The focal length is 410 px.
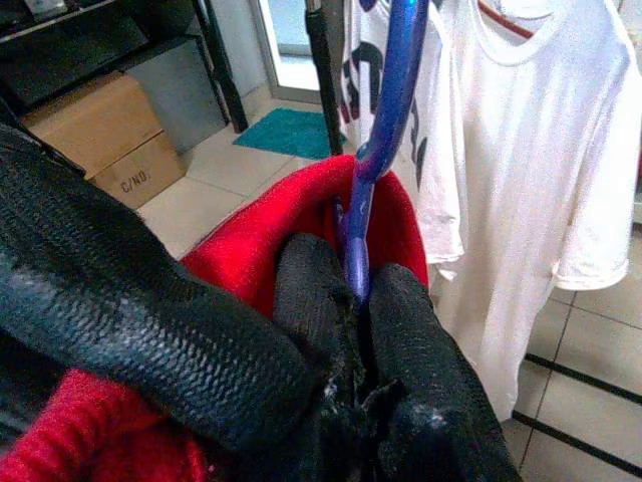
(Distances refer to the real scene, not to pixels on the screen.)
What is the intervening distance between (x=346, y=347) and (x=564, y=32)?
42.6cm

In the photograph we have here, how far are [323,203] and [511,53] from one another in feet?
1.404

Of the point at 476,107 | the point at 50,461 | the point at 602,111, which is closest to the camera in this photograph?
the point at 50,461

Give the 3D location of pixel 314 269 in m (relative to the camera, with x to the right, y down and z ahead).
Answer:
(-0.001, 0.006, 0.073)

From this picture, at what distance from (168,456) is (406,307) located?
0.044 m

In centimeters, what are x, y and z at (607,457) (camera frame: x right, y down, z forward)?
(52.3, 40.0, 73.1)

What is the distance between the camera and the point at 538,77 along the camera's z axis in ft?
1.325

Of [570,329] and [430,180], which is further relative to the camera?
[570,329]

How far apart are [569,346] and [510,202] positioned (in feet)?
1.900

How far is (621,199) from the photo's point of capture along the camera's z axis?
14.11 inches

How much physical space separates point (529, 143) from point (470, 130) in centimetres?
8.1

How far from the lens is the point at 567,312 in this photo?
943 mm

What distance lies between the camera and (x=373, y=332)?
0.069 meters

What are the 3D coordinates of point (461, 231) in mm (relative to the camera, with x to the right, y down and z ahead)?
(168, -6, 474)

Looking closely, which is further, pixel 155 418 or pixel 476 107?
pixel 476 107

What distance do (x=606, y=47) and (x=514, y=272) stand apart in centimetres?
27.4

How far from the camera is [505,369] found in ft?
2.024

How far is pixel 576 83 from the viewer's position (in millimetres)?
363

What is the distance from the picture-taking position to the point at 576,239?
40.5 centimetres

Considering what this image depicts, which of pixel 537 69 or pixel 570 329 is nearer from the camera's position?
pixel 537 69

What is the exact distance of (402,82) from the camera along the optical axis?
6.0 centimetres

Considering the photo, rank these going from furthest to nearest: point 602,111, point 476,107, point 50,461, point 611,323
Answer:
point 611,323 > point 476,107 > point 602,111 > point 50,461

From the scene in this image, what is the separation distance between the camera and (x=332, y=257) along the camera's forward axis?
80 mm
